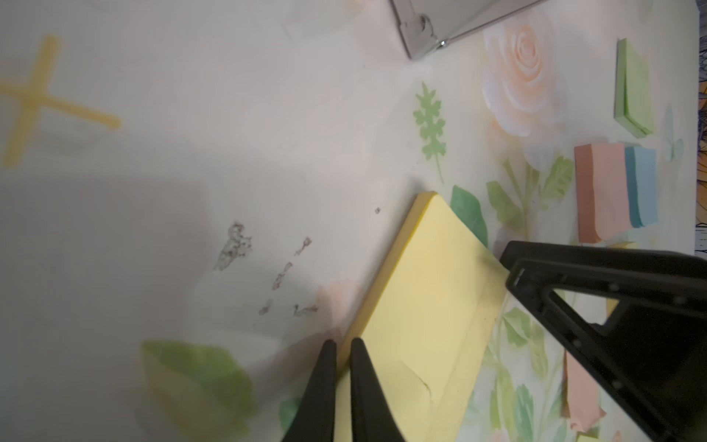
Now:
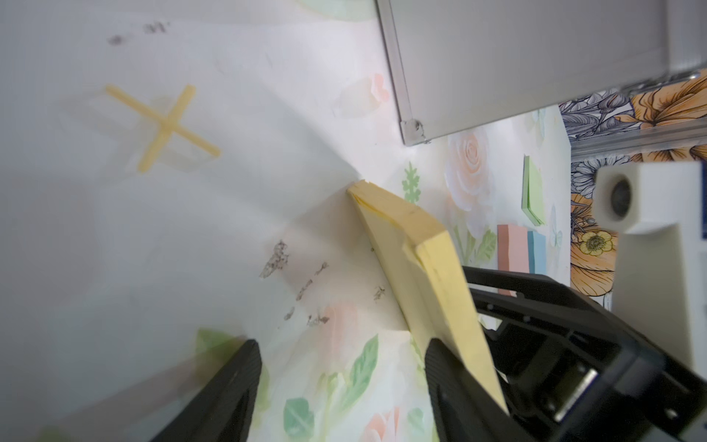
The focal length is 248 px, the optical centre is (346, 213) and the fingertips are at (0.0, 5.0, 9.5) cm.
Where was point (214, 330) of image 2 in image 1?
[163, 341]
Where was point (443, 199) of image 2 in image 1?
[483, 125]
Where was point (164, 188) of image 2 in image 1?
[52, 180]
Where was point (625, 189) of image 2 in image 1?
out of view
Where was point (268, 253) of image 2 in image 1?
[222, 239]
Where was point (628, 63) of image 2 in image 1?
out of view
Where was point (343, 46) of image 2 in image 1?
out of view
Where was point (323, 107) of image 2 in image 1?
[270, 29]
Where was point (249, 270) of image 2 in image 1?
[199, 263]
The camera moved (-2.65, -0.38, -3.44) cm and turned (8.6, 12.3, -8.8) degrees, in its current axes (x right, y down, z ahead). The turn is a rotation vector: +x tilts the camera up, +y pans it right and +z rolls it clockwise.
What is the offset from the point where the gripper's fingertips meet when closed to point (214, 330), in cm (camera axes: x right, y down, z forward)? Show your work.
Same point in image 1: (163, 341)
Lens distortion: small
With the camera's turn undone = (163, 341) rotated by (-8.6, -12.3, 8.8) degrees = (6, 386)
Parallax in x = 6 − 214 = -208 px
Pixels from centre = 6 − 346 = -340 px
Depth = (focal length × move right − pixels from centre × move ahead) / parallax = (248 × (-2.65) − (-340) × (-3.44)) / (-208) = (-657.2 − 1169.6) / (-208) = -1826.8 / (-208) = 8.8 cm
Right of the camera ≈ -4.7 cm
Down from the camera ≈ 3.9 cm
Offset = (right, down, depth) − fingertips = (-4.7, 3.9, 8.8) − (0.0, 5.0, 9.5) = (-4.7, -1.1, -0.7) cm
If I closed now, would that point be between the fingertips? maybe
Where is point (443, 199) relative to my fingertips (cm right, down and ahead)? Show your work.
Same point in image 1: (483, 125)
Lens distortion: small
With the camera's turn undone = (483, 125) rotated by (-8.6, -12.3, 8.8) degrees = (424, 186)
Parallax in x = 424 − 443 = -19 px
Pixels from centre = 424 − 346 = 78 px
Depth = (focal length × move right − pixels from centre × move ahead) / parallax = (248 × (-2.65) − 78 × (-3.44)) / (-19) = (-657.2 − (-268.32)) / (-19) = -388.88 / (-19) = 20.5 cm
Right of the camera = (x − centre x) × depth / focal length = (443 − 346) × 20.5 / 248 = 8.0 cm
Down from the camera = (y − centre y) × depth / focal length = (199 − 213) × 20.5 / 248 = -1.2 cm
Offset = (right, down, depth) − fingertips = (8.0, -1.2, 20.5) − (0.0, 5.0, 9.5) = (8.0, -6.2, 11.0) cm
If I closed now, would that point be between the fingertips? no
